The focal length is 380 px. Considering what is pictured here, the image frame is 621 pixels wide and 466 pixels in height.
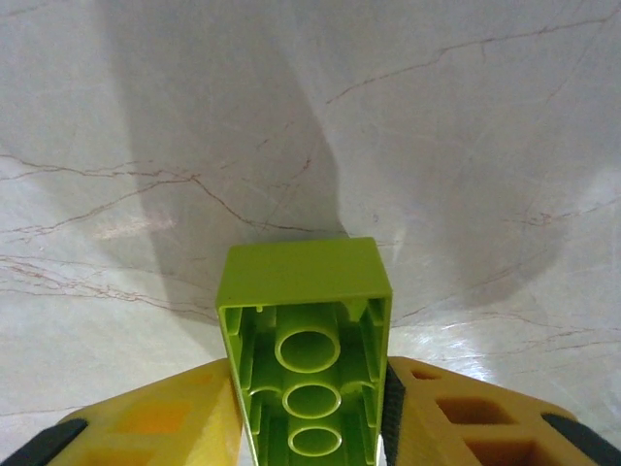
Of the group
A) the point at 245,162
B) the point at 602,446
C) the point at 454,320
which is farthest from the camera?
the point at 454,320

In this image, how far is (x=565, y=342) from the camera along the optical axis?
109 millimetres

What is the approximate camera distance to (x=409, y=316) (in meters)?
0.10

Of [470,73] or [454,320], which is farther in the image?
[454,320]

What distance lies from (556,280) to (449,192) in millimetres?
41

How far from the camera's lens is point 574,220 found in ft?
0.29

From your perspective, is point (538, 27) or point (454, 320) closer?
point (538, 27)

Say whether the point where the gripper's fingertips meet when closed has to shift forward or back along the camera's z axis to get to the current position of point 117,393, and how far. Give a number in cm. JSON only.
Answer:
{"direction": "forward", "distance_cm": 2.2}

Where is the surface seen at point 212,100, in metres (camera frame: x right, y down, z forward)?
(-0.017, -0.025, 0.071)

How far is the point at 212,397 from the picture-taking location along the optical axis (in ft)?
0.23

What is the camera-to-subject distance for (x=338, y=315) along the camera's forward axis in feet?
0.27

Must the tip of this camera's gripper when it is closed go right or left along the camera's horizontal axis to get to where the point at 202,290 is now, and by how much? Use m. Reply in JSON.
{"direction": "left", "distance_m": 0.027}

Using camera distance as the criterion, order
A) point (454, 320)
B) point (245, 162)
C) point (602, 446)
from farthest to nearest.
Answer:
point (454, 320) > point (245, 162) > point (602, 446)

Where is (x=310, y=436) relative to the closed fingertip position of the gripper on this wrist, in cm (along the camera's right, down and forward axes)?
(-0.1, 1.4, 0.0)

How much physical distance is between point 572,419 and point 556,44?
6.5cm

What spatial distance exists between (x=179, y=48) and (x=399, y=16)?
0.126 feet

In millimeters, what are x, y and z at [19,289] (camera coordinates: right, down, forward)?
(-71, 14, 93)

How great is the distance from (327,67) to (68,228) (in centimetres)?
6.6

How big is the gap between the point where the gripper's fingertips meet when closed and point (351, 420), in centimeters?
1.5

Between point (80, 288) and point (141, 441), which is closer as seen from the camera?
point (141, 441)

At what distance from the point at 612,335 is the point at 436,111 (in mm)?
89

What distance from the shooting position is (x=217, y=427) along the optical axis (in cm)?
6.8

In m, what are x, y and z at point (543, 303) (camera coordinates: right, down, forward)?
(0.063, 0.018, 0.101)

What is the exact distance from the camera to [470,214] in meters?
0.09

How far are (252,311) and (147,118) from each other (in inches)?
1.76

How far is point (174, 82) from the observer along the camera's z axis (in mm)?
69

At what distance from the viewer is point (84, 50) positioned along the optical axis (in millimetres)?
66
